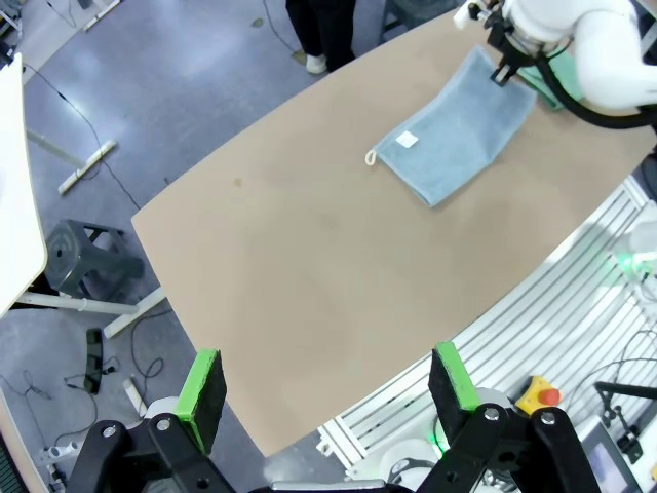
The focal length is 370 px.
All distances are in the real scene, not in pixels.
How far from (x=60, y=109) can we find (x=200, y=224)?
239.3cm

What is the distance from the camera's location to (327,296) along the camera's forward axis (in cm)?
68.8

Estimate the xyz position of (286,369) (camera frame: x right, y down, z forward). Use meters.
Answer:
(-0.074, 0.214, 0.670)

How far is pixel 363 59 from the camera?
78.2 centimetres

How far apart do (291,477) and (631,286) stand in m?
1.496

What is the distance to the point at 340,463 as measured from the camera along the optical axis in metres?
1.439

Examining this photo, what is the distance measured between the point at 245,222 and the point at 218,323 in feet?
0.684

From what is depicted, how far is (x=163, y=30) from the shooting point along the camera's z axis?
2082 millimetres

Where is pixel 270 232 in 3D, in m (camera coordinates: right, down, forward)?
(-0.111, -0.042, 0.727)

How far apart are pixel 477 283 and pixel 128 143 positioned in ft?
6.678

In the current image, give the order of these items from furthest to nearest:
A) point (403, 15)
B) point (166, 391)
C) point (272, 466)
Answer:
1. point (166, 391)
2. point (272, 466)
3. point (403, 15)

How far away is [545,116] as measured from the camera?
69.9cm

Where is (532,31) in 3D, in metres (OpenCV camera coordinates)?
(0.272, -0.295, 0.378)

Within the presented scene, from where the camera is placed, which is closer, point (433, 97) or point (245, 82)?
point (433, 97)

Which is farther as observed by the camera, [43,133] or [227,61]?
[43,133]

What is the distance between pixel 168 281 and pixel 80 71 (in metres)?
2.543

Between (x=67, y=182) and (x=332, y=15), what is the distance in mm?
1817

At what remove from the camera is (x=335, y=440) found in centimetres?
76.2

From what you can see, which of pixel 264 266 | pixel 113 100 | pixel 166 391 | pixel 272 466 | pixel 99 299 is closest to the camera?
pixel 264 266

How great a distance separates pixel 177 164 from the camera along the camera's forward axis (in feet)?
5.984

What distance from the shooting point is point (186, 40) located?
2.019m

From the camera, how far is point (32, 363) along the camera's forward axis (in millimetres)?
1741

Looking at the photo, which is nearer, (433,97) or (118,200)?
(433,97)
